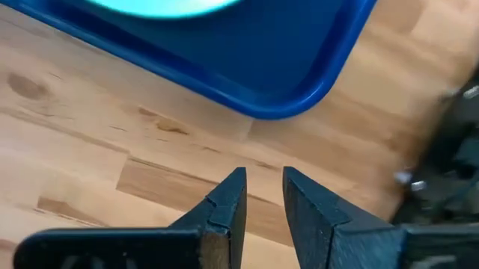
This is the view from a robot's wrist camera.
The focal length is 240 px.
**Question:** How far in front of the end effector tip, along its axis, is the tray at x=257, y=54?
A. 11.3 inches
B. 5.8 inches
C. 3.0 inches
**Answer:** B. 5.8 inches

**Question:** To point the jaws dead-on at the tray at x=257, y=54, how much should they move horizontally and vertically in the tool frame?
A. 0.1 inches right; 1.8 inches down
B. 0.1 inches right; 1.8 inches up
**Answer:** B. 0.1 inches right; 1.8 inches up

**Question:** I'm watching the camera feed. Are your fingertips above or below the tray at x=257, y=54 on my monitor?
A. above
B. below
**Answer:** B. below

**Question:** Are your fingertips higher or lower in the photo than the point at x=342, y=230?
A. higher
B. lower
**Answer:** A. higher

